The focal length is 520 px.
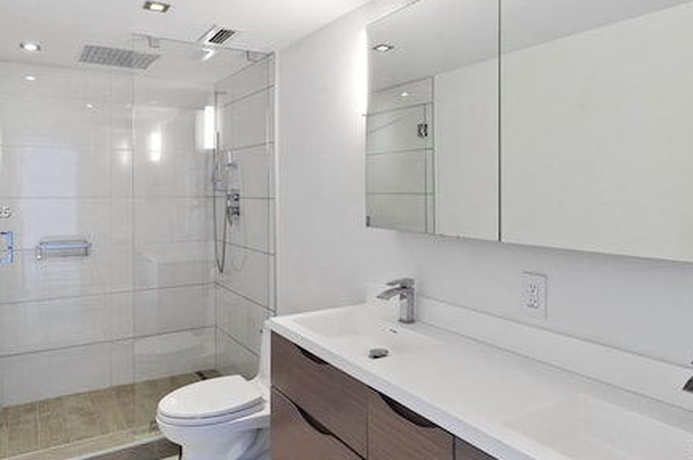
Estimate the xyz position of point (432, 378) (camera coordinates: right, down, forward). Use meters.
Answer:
(0.24, 0.41, 1.47)

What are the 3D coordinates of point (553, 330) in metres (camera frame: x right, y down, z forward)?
(0.62, 0.30, 1.61)

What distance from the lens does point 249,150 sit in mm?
3130

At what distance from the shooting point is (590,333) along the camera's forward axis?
1.52m

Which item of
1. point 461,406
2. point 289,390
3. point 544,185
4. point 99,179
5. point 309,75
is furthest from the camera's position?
point 99,179

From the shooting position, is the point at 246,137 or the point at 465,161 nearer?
the point at 465,161

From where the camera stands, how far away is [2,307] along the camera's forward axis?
3.15 m

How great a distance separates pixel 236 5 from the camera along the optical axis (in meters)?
2.29

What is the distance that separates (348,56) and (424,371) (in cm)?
155

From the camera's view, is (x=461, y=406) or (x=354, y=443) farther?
(x=354, y=443)

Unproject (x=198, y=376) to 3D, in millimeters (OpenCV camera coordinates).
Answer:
(-917, 900, 3148)

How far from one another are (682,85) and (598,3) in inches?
13.4

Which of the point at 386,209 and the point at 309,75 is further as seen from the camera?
the point at 309,75

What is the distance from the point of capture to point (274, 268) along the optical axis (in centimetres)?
313

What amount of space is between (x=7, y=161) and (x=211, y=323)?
1.65m

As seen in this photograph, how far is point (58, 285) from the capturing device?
3329mm

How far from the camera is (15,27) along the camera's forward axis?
251cm

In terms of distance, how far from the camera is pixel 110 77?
3.36m

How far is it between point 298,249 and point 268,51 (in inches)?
47.4

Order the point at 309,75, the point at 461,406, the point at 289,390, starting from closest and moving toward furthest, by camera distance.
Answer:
the point at 461,406, the point at 289,390, the point at 309,75

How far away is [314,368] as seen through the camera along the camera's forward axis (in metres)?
1.77

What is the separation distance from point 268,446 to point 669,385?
190 cm

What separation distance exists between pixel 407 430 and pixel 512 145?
92cm
